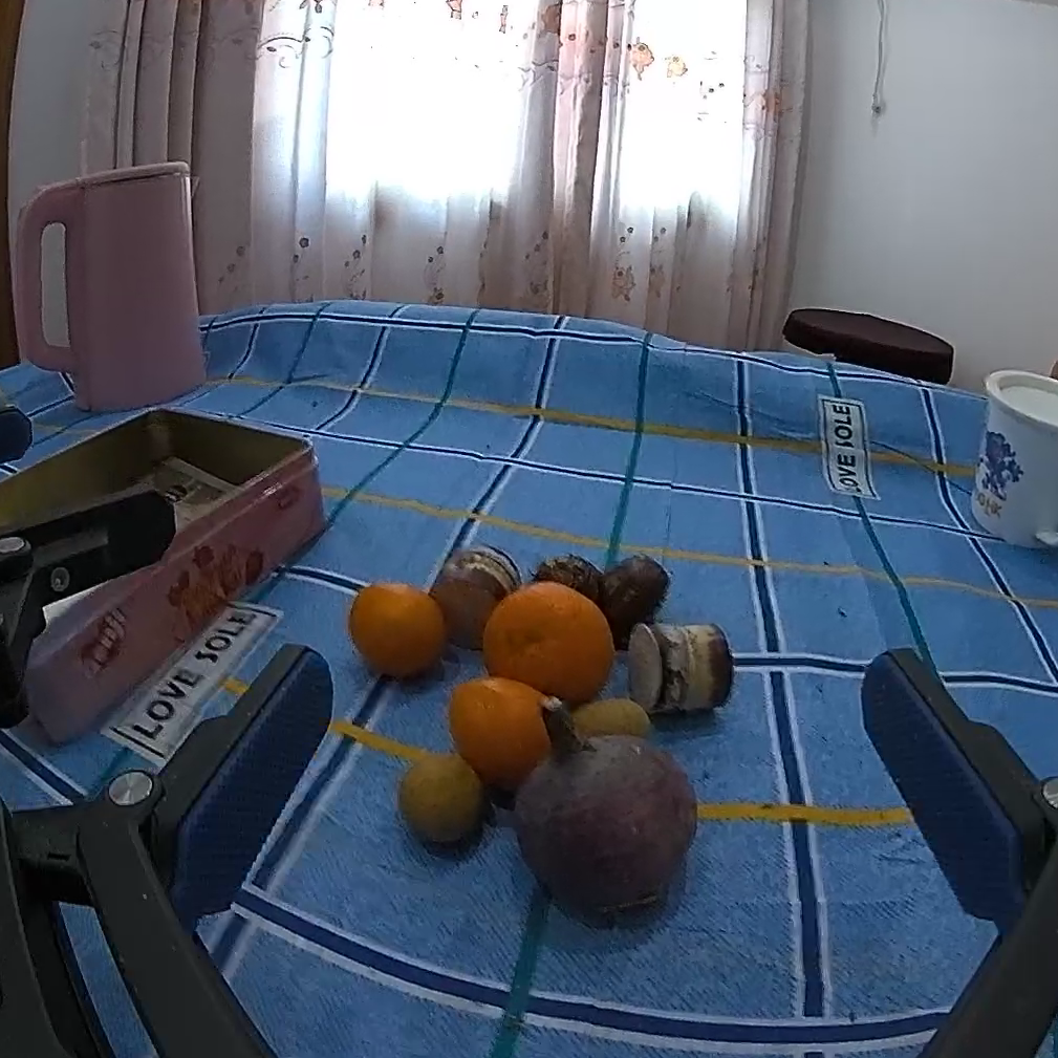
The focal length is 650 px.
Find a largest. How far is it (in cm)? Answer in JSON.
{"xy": [546, 642], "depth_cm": 21.0}
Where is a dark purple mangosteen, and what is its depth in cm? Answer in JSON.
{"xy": [607, 825], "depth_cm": 13.7}
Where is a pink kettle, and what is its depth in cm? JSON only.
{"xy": [109, 290], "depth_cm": 42.1}
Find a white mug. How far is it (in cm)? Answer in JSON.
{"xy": [1039, 458], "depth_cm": 33.2}
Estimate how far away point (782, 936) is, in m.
0.138
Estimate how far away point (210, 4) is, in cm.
77.3
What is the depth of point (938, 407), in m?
0.456
